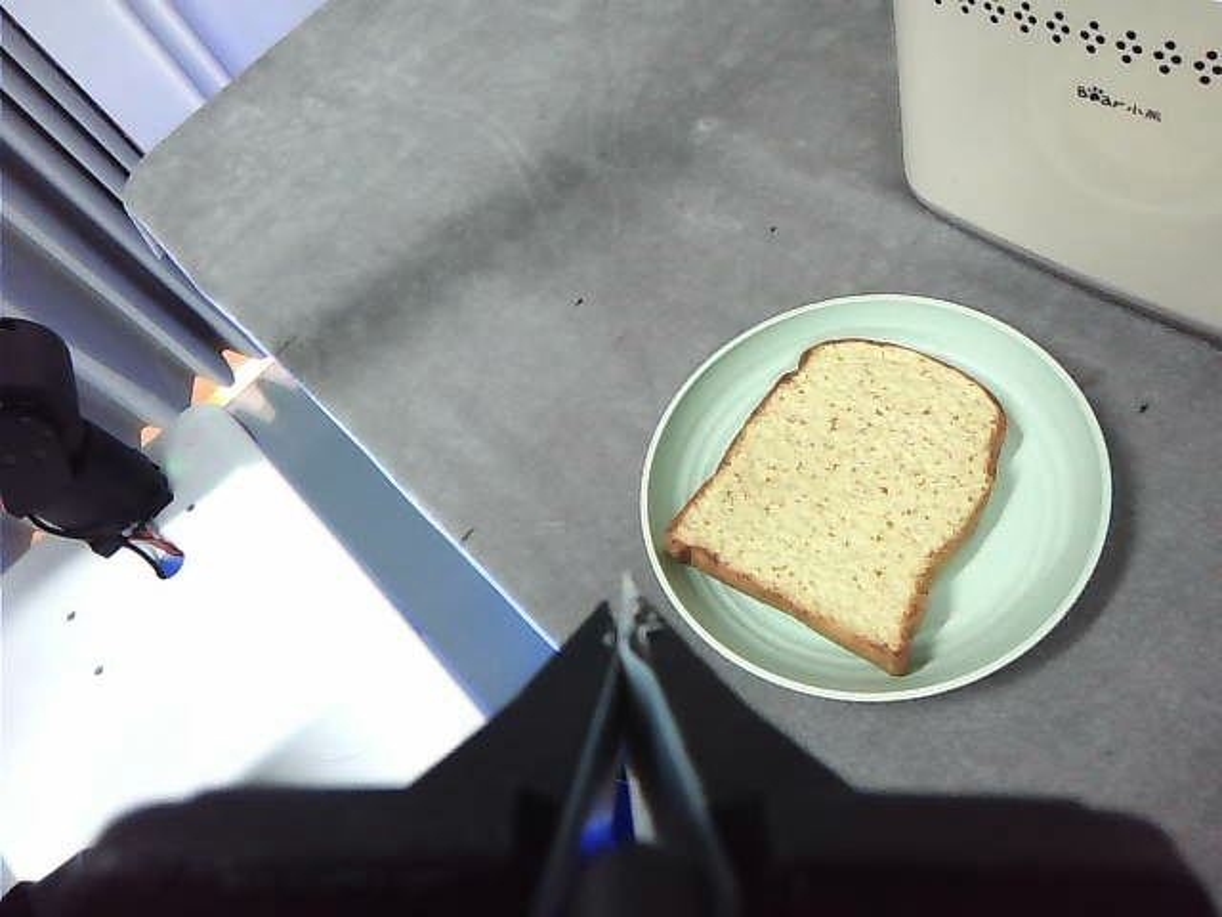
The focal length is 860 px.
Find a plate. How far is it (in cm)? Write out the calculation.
Pixel: (1020, 572)
Edges: (642, 497), (1110, 497)
Span in pixels = 1110 - 642 = 468 px
Physical span ~ 19.6 cm
Distance from the camera = focal length * physical span / span in pixels = 860 * 19.6 / 468 = 36.0 cm
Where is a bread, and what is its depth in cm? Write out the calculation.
Pixel: (854, 478)
Edges: (745, 426), (961, 541)
Span in pixels = sqrt((961 - 745)**2 + (541 - 426)**2) = 245 px
Physical span ~ 10.8 cm
Distance from the camera = focal length * physical span / span in pixels = 860 * 10.8 / 245 = 37.9 cm
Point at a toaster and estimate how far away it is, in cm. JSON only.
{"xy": [1062, 123], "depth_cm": 34.0}
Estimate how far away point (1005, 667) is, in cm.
34.9
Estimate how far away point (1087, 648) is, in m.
0.34
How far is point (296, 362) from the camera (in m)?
0.57
